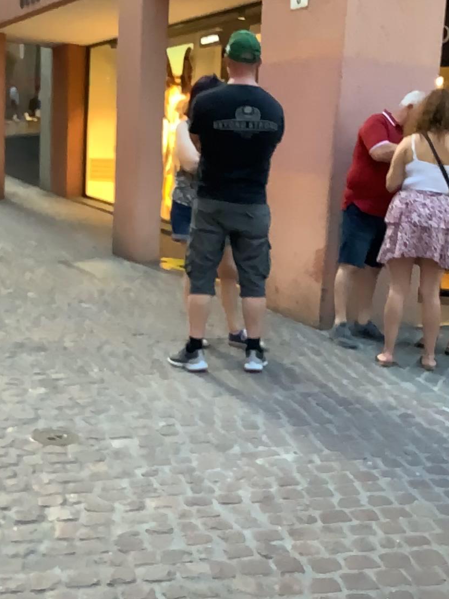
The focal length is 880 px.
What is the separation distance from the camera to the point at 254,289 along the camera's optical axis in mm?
4768

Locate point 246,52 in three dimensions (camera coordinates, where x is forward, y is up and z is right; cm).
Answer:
(460, 128, 11)

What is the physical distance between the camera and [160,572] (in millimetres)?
2509

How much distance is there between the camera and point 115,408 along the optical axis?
13.2 feet

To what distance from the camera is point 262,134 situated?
4.52 m

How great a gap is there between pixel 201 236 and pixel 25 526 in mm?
2258

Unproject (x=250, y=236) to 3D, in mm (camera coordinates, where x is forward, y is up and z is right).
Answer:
(4714, 337, 139)

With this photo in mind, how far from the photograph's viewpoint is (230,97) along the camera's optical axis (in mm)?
4571

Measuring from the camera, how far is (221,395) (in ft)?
14.1

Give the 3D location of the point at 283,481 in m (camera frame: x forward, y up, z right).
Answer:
(3.24, -0.68, 0.22)

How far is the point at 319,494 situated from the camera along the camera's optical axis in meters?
3.13

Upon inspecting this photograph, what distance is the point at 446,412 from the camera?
4.17 m

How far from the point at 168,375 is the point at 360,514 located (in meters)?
1.83

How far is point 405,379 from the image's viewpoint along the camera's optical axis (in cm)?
474
